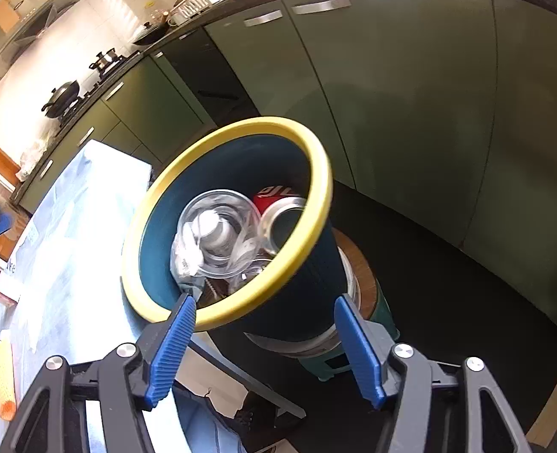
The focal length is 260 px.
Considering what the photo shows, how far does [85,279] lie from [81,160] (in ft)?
1.04

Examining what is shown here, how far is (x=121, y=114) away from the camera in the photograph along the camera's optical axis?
1301 mm

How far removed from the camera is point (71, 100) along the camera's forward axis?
118.2cm

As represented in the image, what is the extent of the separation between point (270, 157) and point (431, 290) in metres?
0.65

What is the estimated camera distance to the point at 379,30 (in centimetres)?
32.1

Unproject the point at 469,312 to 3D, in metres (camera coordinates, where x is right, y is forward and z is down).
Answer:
(0.554, 0.577, 0.238)

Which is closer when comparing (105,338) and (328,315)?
(105,338)

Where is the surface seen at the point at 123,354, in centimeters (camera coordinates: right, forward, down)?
(-4.8, 6.5, 4.0)

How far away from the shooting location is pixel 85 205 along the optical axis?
0.916 ft

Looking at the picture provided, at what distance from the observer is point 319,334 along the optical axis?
1.203 feet

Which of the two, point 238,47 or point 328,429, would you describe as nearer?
point 328,429

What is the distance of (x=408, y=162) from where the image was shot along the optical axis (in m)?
0.56

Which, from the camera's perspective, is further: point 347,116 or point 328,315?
point 347,116

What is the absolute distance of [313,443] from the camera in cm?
56.0

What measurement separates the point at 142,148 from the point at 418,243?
1.63 meters

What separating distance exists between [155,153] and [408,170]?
5.092ft

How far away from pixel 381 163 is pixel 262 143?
478 millimetres

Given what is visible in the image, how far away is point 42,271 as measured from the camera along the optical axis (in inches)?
10.04

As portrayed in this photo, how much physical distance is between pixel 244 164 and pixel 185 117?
5.066 feet

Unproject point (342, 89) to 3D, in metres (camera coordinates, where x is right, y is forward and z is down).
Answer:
(0.150, 0.529, -0.312)

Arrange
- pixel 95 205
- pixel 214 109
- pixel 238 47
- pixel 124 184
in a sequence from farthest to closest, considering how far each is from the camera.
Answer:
pixel 214 109 → pixel 238 47 → pixel 124 184 → pixel 95 205

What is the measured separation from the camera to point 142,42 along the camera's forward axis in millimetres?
1255

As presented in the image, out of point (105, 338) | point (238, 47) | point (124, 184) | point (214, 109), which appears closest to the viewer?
point (105, 338)
